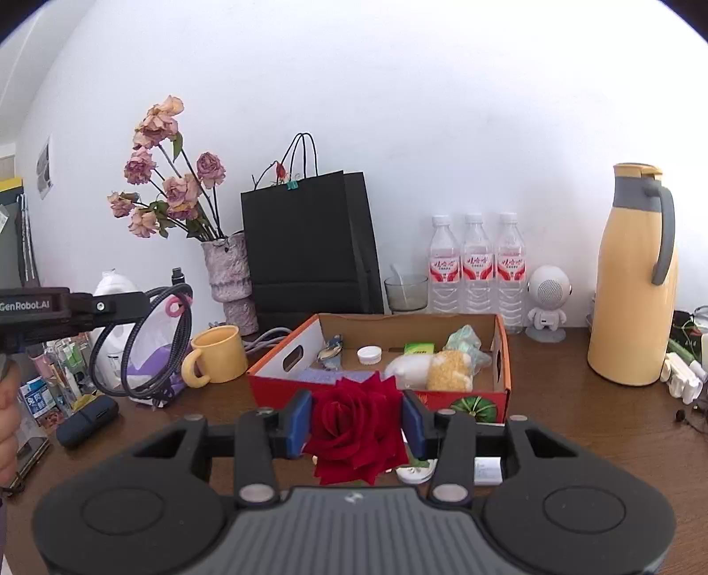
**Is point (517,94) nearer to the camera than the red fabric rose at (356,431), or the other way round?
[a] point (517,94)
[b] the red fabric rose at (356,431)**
b

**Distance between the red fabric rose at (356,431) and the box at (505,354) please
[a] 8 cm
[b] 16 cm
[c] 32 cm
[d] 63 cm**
c

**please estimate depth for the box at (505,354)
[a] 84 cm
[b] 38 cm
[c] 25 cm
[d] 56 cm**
b

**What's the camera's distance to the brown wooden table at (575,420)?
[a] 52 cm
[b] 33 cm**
b

